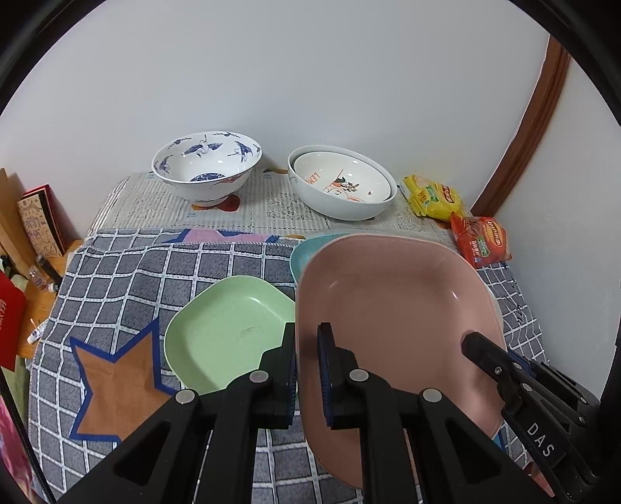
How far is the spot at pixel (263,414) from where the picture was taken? The depth of the spot at pixel (263,414) is 6.5 cm.
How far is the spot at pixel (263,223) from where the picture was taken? The depth of the spot at pixel (263,223) is 36.1 cm.
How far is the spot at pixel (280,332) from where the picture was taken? The depth of the spot at pixel (280,332) is 25.1 cm.
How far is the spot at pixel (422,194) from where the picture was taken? The depth of the spot at pixel (422,194) is 44.5 cm.
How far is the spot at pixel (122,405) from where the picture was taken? The depth of the spot at pixel (122,405) is 15.8 cm.
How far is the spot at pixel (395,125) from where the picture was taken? The depth of the spot at pixel (395,125) is 41.9 cm.
